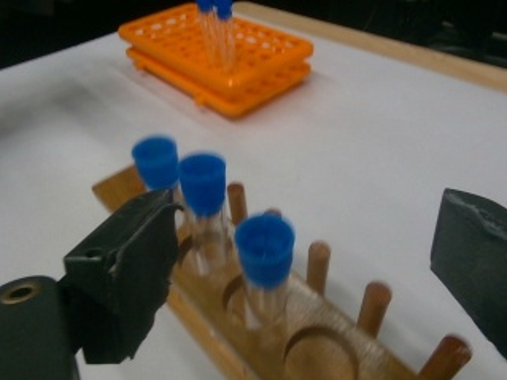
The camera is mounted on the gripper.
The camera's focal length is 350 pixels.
Which is the more faraway one, the orange rack at (167, 50) or the test tube at (264, 234)?
The orange rack.

Grasp planning: width of the test tube at (264, 234) (meters)?
0.012 m.

